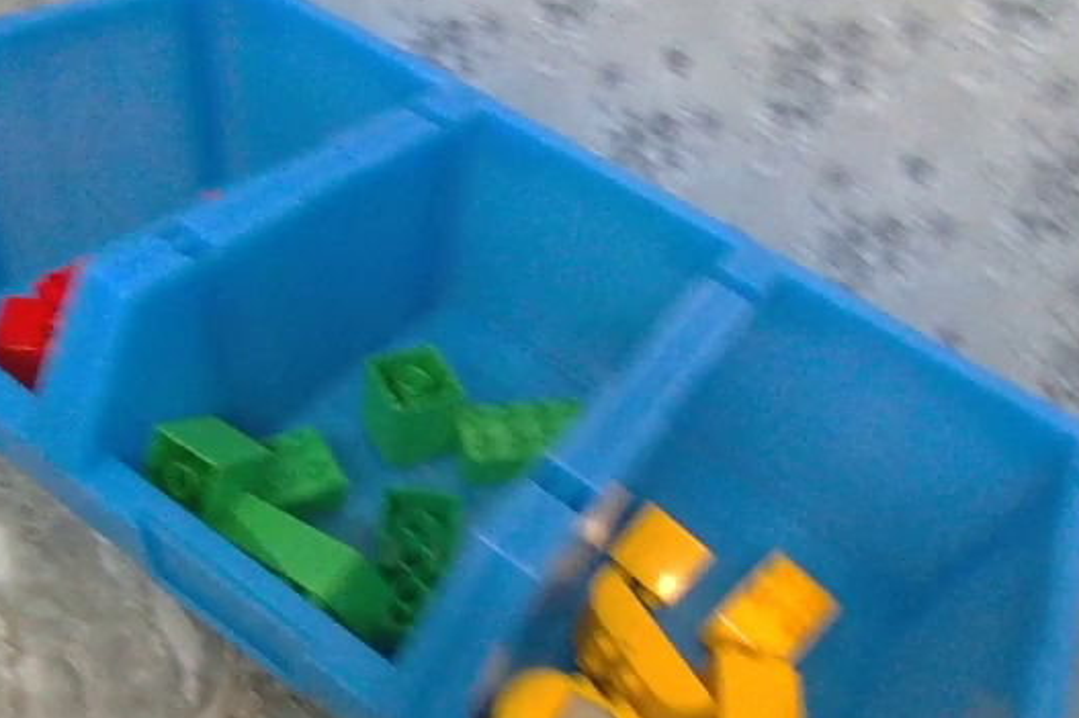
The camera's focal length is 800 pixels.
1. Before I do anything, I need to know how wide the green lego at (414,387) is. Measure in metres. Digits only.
0.045
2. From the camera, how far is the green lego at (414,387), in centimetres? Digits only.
34.5
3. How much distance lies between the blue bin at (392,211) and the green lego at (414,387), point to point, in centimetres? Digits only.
7.6
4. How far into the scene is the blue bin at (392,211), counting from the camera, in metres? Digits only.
0.343
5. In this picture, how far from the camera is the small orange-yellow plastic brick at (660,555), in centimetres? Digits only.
33.6
